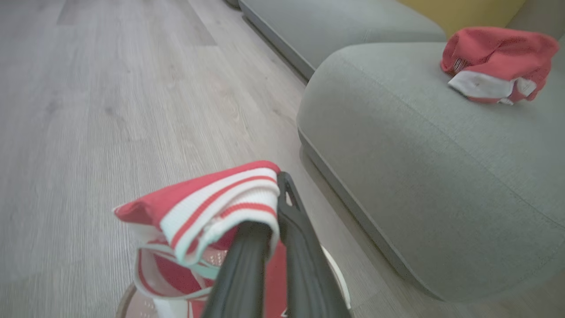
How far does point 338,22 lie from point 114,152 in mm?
826

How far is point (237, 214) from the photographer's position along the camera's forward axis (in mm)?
78

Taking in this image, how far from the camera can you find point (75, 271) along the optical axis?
0.39 m

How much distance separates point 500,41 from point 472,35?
0.135 ft

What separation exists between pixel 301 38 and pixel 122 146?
78.6 centimetres

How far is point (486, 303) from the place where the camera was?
488mm

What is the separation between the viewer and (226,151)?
0.66 m

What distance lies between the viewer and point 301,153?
2.323 feet

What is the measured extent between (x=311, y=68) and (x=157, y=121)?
0.62 meters

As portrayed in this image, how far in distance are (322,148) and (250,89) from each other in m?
0.50

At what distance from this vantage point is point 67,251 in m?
0.41

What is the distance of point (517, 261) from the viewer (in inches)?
11.03

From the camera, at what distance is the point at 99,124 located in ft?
2.08

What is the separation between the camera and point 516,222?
27.4cm

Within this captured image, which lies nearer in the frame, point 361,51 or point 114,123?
point 361,51

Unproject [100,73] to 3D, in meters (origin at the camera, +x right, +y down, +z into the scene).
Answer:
(-0.677, -0.292, 0.791)

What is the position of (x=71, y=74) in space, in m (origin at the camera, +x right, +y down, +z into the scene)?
(-0.770, -0.284, 0.760)

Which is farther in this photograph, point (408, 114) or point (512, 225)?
point (408, 114)

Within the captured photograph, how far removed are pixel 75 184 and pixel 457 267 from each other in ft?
2.63

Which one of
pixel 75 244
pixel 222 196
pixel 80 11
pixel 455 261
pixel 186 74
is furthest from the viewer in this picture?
pixel 80 11

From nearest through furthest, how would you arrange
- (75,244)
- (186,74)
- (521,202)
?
(521,202) < (75,244) < (186,74)

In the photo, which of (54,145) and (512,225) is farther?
(54,145)

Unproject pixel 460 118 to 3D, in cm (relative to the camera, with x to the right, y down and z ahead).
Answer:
(29.4, -5.4, 34.5)
